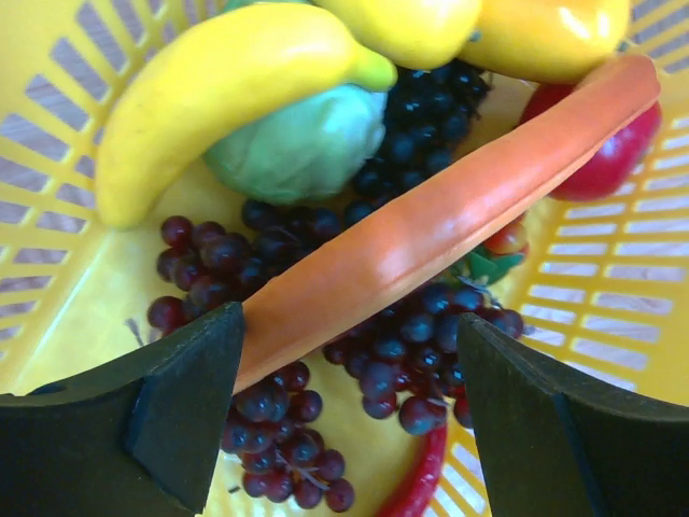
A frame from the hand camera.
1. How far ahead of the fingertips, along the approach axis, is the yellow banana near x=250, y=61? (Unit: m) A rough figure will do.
Close to 0.06 metres.
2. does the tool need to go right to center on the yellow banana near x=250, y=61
No
